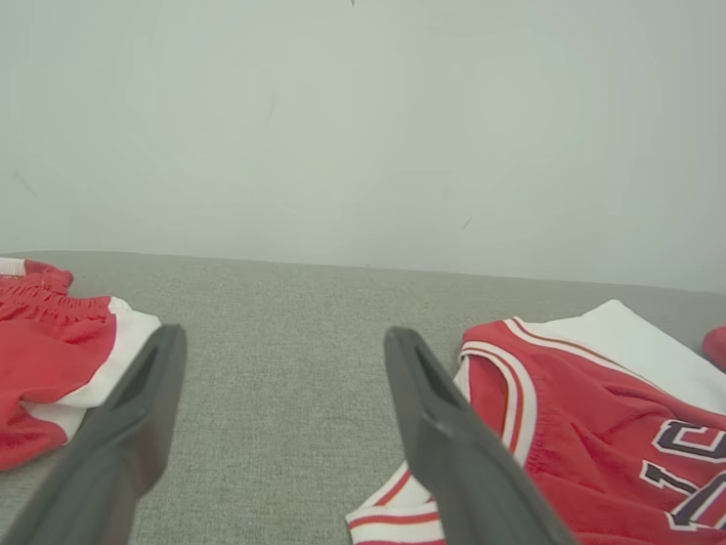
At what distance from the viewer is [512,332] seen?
369 millimetres

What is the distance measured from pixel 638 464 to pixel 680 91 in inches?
22.52

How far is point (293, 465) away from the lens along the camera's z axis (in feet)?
0.787

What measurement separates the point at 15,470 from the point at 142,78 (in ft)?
1.639

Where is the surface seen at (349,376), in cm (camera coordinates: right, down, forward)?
(-0.8, 6.6, 31.1)

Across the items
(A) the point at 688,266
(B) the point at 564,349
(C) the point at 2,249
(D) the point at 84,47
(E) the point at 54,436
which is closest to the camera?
(E) the point at 54,436

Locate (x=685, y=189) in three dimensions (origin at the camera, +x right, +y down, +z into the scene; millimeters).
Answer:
(415, -106, 730)

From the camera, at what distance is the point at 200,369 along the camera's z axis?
296 millimetres

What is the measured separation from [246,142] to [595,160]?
0.442 m

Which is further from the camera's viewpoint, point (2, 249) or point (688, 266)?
point (688, 266)

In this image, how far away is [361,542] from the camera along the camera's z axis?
205 millimetres

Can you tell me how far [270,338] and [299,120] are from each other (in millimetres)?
362

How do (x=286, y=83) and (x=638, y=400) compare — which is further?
(x=286, y=83)

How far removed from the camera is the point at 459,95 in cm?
63.9

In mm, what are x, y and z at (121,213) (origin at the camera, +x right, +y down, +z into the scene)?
(-319, -82, 616)

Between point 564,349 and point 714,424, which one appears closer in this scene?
point 714,424

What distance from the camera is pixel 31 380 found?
0.218 meters

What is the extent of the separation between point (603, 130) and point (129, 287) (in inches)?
23.57

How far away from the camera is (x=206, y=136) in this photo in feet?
1.980

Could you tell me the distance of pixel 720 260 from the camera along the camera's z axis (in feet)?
2.551

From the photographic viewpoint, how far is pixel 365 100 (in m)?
0.622

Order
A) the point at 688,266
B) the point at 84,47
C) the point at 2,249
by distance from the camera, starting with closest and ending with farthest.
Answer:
the point at 84,47
the point at 2,249
the point at 688,266

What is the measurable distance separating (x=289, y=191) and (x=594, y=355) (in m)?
0.418
